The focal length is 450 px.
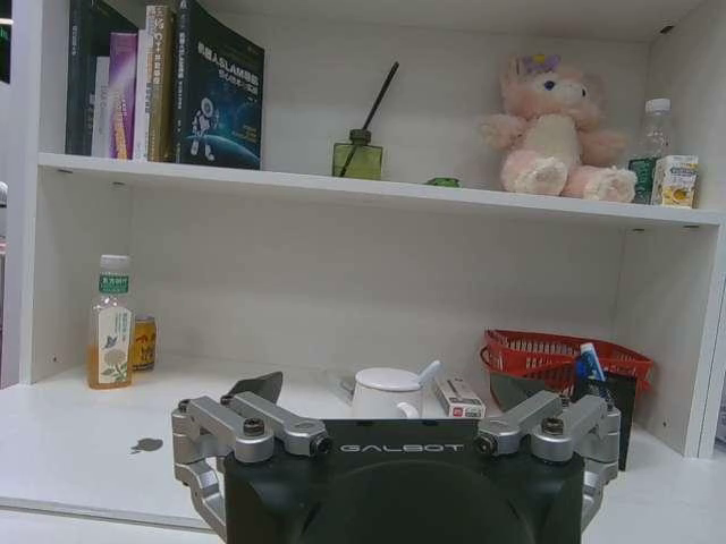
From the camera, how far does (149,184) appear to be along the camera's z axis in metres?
0.76

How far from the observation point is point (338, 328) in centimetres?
86.3

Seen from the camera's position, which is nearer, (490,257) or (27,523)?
(27,523)

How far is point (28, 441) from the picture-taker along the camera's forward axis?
482 mm

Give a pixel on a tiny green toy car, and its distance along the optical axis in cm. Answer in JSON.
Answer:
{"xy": [442, 183], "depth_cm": 60.8}

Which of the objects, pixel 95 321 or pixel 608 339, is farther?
pixel 608 339

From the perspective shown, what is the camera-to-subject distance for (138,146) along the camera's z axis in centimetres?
67.8

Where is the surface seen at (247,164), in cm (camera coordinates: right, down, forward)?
(-19.9, -19.4, 75.4)

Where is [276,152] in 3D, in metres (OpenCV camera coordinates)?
(-0.168, -0.240, 0.839)

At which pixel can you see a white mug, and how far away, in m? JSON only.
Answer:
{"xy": [386, 391], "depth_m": 0.509}

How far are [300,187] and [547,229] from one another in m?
0.48

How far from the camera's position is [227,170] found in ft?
1.92

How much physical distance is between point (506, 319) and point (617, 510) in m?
0.42

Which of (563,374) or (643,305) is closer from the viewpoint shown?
(563,374)

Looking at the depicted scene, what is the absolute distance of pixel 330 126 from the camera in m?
0.83

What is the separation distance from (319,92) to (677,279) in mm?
674

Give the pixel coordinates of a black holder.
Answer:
[601,391]

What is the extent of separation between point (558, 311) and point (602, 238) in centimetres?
15.7

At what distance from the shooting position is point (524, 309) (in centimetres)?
84.5

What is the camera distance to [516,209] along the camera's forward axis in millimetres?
640
